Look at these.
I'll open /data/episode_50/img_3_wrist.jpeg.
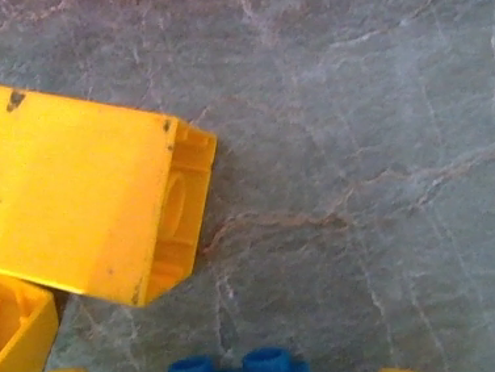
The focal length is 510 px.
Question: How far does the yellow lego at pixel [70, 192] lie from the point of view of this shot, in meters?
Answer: 0.08

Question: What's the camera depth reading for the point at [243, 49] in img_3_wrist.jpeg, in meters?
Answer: 0.11

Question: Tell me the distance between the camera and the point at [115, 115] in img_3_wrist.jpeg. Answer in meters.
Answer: 0.08

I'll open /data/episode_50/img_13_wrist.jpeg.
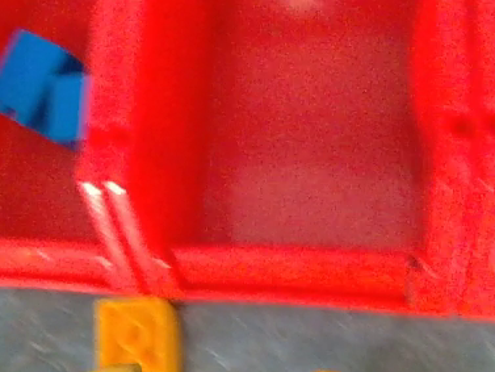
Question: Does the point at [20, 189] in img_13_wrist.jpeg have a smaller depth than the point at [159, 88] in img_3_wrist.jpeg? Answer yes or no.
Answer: no

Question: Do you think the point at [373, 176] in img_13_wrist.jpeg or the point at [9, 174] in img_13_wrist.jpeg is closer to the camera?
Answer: point at [373, 176] in img_13_wrist.jpeg

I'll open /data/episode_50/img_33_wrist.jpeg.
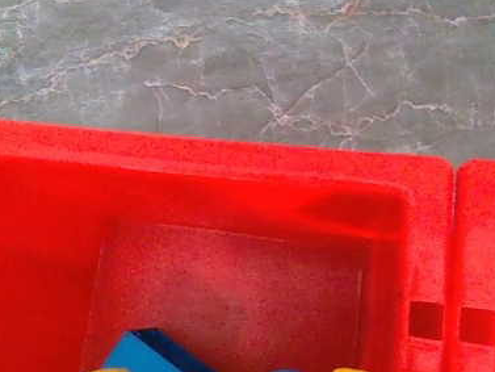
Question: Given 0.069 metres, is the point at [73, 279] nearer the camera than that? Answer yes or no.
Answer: no

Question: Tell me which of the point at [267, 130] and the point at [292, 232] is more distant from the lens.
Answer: point at [267, 130]

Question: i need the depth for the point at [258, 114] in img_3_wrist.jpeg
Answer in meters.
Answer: 0.11

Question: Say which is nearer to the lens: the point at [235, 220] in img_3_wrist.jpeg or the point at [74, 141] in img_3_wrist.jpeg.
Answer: point at [74, 141] in img_3_wrist.jpeg

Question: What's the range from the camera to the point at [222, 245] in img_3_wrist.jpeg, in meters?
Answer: 0.11

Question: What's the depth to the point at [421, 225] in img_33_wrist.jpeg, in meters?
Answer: 0.11

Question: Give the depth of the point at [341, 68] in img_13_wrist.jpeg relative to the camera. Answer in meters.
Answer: 0.25

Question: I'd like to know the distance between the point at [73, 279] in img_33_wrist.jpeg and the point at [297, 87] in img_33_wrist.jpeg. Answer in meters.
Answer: 0.11

